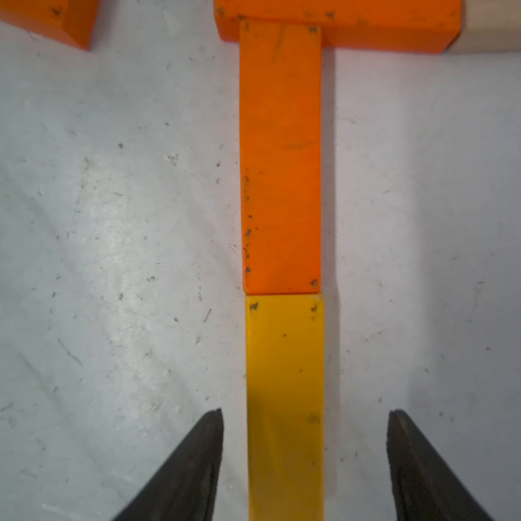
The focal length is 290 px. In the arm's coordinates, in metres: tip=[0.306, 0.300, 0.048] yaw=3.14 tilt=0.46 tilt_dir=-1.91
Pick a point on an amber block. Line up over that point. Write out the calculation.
Amber block: pixel (285, 396)
Going straight down, the gripper lands at: (299, 404)
Gap right in the picture ≈ -0.005 m
Gap up in the picture ≈ 0.003 m
Picture right, in the arm's axes = (cos(yaw), sin(yaw)) = (cos(3.14), sin(3.14)) = (-1.000, 0.002)
Picture up, in the arm's axes = (-sin(yaw), cos(yaw)) = (-0.002, -1.000)
Move = gap right × picture right + gap up × picture up = -0.005 × (-1.000, 0.002) + 0.003 × (-0.002, -1.000) = (0.005, -0.003) m
New position = tip + move = (0.306, 0.300) + (0.005, -0.003) = (0.311, 0.297) m
Length of the move = √(0.005² + (-0.003)²) = 0.006 m
Already lined up (within 0.02 m)? 0.006 < 0.02, so yes
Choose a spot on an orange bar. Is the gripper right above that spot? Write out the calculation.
Orange bar: pixel (282, 153)
Going straight down, the gripper lands at: (299, 404)
Gap right in the picture ≈ -0.007 m
Gap up in the picture ≈ 0.085 m
Picture right, in the arm's axes = (cos(yaw), sin(yaw)) = (cos(3.14), sin(3.14)) = (-1.000, 0.002)
Picture up, in the arm's axes = (-sin(yaw), cos(yaw)) = (-0.002, -1.000)
Move = gap right × picture right + gap up × picture up = -0.007 × (-1.000, 0.002) + 0.085 × (-0.002, -1.000) = (0.007, -0.085) m
New position = tip + move = (0.306, 0.300) + (0.007, -0.085) = (0.313, 0.215) m
Length of the move = √(0.007² + (-0.085)²) = 0.085 m
Lined up (within 0.02 m)? 0.085 ≥ 0.02, so no
